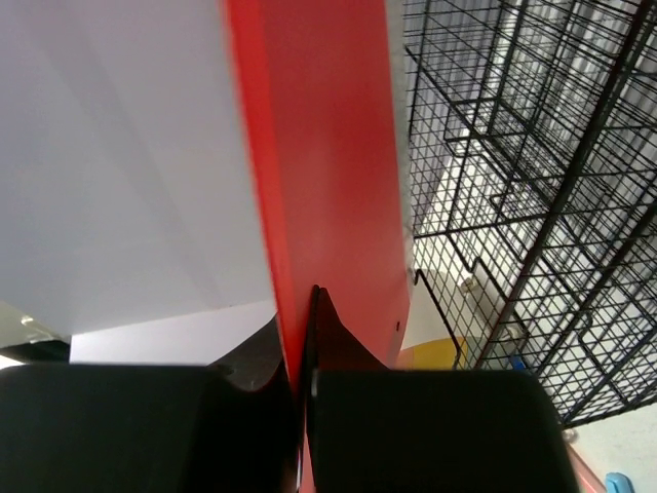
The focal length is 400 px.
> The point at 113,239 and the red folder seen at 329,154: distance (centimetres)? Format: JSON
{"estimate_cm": 73.9}
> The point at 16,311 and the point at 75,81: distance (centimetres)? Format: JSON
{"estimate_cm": 69.1}
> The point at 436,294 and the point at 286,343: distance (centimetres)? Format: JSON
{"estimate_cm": 58.7}
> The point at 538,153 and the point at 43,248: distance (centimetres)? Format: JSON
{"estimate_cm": 83.8}
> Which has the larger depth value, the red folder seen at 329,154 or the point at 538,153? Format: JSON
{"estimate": "point at 538,153"}
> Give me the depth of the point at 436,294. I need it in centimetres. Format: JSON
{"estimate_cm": 64.7}
